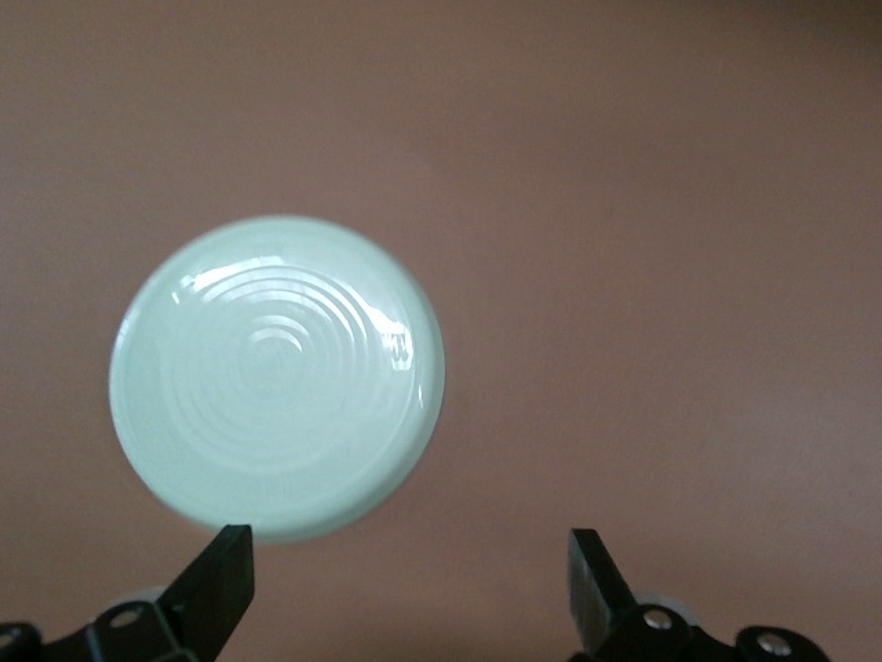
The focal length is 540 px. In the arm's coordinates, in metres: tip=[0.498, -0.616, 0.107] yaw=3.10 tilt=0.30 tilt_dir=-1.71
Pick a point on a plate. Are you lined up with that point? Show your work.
Plate: pixel (277, 362)
Where the gripper would land: (420, 502)
Offset right in the image: about -0.073 m
Offset up in the image: about 0.073 m
Image right, in the arm's axes = (cos(yaw), sin(yaw)) = (cos(3.10), sin(3.10)) = (-0.999, 0.042)
Image up, in the arm's axes = (-sin(yaw), cos(yaw)) = (-0.042, -0.999)
Move = offset right * image right + offset up * image up = -0.073 * (-0.999, 0.042) + 0.073 * (-0.042, -0.999) = (0.070, -0.076) m
Target = tip + move = (0.498, -0.616) + (0.070, -0.076) = (0.568, -0.692) m
Length of the move = sqrt(0.070^2 + (-0.076)^2) = 0.103 m
Lined up (within 0.02 m)? 0.103 >= 0.02, so no
